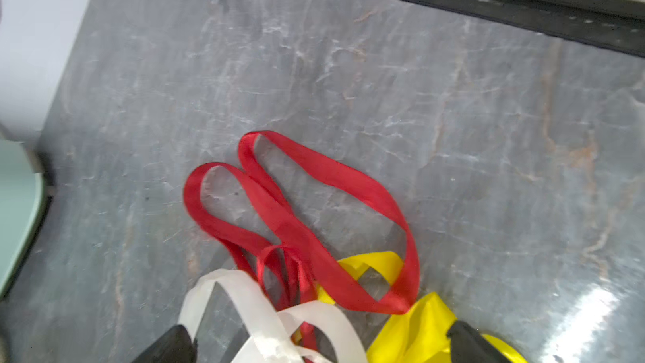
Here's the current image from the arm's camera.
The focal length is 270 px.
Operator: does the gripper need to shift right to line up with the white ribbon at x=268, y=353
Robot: no
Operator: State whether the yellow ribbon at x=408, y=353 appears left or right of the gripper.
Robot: The answer is right.
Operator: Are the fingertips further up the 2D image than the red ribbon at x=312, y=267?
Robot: No.
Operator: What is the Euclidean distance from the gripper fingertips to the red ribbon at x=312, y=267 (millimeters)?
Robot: My estimate: 87 mm.
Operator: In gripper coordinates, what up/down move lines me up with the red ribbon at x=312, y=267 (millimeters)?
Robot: You'd move 41 mm down.
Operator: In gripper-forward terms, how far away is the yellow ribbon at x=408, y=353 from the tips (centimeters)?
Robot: 3 cm in the pointing direction.
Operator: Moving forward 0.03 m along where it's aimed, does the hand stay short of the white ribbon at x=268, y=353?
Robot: yes
